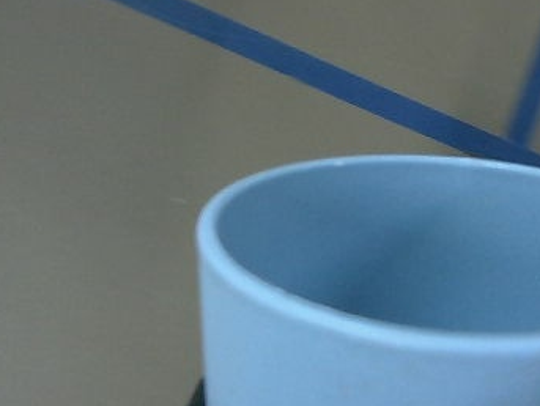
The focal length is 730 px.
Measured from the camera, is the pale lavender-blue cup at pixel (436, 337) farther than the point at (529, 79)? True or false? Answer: False.
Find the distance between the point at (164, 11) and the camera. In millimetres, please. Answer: 244 millimetres.
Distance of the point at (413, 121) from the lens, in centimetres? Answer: I'd say 25.0 centimetres.
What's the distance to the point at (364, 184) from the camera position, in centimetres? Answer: Roughly 16.1 centimetres.
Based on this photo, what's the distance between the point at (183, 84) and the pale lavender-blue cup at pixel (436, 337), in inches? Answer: Roughly 6.3 inches.
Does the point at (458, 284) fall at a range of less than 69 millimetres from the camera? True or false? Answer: False.
